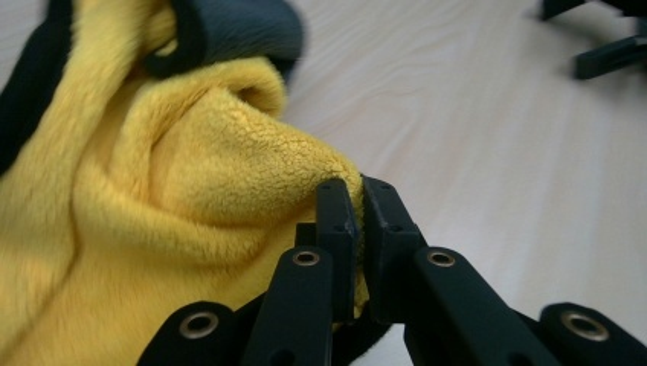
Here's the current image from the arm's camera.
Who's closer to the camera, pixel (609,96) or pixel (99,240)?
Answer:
pixel (99,240)
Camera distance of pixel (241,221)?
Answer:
4.5 inches
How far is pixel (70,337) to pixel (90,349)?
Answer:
0.3 inches
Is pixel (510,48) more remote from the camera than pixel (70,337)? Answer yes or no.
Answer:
yes
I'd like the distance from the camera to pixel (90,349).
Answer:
3.7 inches
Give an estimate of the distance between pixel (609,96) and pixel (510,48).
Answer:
3.5 inches
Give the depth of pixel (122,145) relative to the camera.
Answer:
4.4 inches
